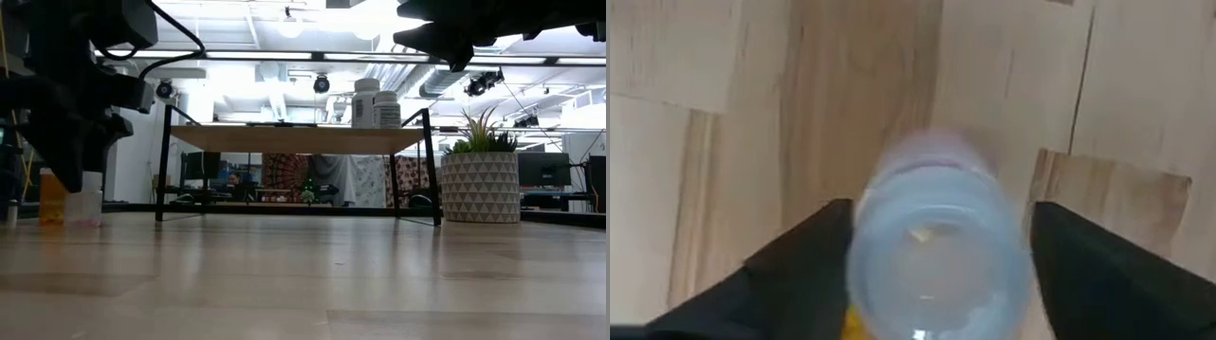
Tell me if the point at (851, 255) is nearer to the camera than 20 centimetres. Yes.
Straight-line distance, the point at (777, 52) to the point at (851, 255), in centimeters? 6.5 centimetres.
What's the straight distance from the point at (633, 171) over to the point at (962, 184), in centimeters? 9.8 centimetres.
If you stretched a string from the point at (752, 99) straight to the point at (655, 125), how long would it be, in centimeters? 2.9 centimetres.
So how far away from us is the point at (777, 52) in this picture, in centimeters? 13.6 centimetres.
